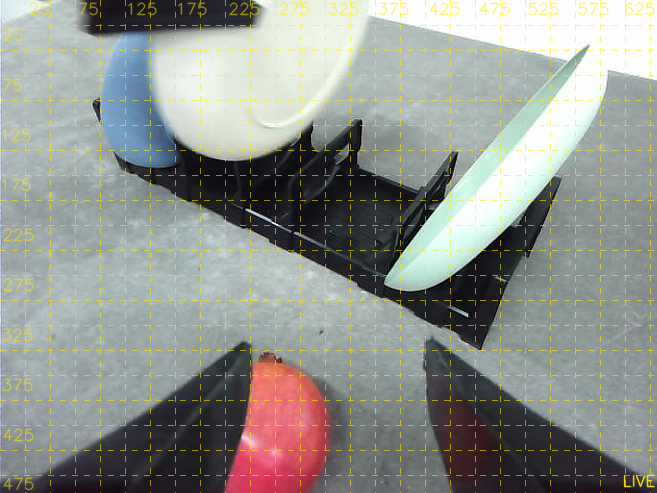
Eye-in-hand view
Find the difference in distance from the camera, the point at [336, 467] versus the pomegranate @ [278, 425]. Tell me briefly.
Roughly 5.2 cm farther from the camera.
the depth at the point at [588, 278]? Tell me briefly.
Its depth is about 38.5 cm.
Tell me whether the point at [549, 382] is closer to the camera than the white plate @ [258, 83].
no
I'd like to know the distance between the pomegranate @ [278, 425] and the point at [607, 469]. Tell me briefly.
Estimated: 19.2 cm.
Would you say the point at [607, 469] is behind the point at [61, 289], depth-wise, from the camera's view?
no
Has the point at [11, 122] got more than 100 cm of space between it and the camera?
no
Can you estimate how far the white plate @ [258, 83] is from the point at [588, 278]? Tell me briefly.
Around 30.3 cm.
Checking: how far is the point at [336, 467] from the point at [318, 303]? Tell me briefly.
roughly 12.4 cm
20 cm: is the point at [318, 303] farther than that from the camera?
yes
